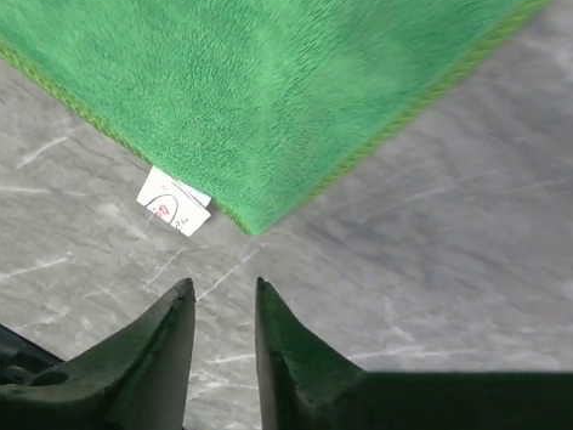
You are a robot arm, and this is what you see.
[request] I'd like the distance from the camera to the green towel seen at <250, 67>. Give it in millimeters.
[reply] ~145 millimeters
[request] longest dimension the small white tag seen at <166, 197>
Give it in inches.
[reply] ~1.1 inches
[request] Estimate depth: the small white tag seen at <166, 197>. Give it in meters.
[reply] ~0.182 meters
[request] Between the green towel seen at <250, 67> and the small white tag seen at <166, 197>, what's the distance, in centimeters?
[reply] ~6.1 centimeters
